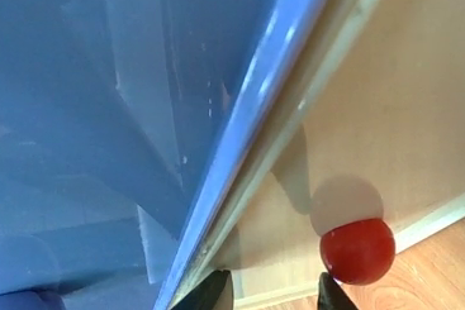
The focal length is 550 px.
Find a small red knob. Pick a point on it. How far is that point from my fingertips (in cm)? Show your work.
Where the fingertips would meet: pixel (270, 282), depth ≈ 14.9 cm
Small red knob: pixel (355, 244), depth ≈ 13.6 cm
Ahead = object depth − fingertip depth = 13.6 − 14.9 = -1.3 cm
Right of the fingertips ≈ 2.2 cm
Down from the fingertips ≈ -1.1 cm
Distance = √(ahead² + right² + down²) = √((-1.3)² + 2.2² + (-1.1)²) = 2.8 cm
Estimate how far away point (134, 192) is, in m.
0.093
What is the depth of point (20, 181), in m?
0.082
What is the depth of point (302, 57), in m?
0.067
